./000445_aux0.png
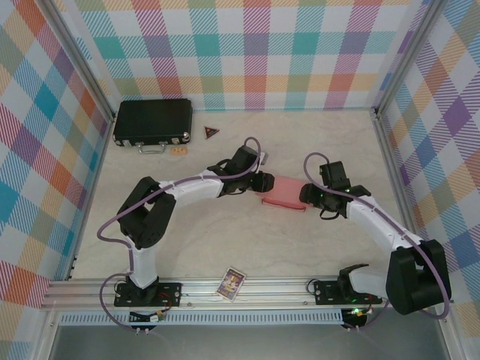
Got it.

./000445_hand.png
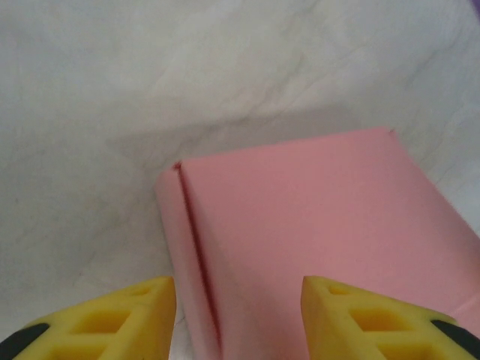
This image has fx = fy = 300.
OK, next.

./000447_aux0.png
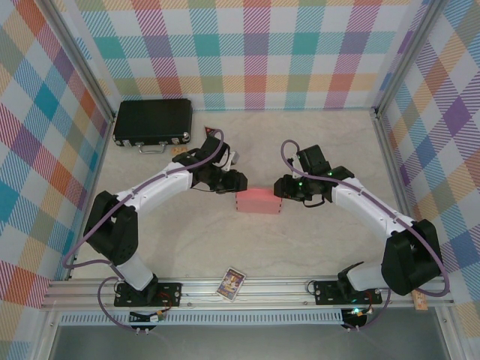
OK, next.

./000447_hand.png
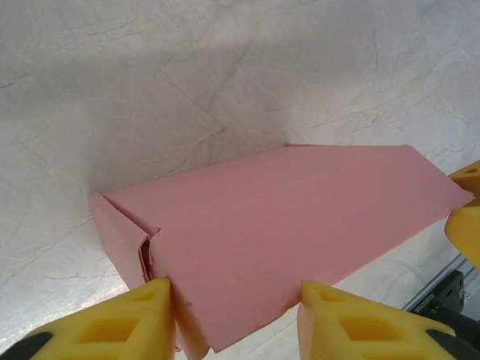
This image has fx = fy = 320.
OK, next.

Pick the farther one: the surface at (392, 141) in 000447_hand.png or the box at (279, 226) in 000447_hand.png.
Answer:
the surface at (392, 141) in 000447_hand.png
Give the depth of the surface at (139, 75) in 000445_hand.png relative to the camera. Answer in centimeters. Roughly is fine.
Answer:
17 cm
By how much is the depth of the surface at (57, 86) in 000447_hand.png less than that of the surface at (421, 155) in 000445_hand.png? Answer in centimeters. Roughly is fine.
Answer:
11 cm
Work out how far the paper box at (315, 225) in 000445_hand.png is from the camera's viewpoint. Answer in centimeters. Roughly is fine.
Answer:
14 cm
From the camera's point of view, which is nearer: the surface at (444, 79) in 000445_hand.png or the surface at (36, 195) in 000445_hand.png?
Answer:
the surface at (36, 195) in 000445_hand.png
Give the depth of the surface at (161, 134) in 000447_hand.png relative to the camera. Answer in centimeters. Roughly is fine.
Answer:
20 cm
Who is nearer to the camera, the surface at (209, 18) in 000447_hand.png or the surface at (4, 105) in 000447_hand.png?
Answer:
the surface at (4, 105) in 000447_hand.png
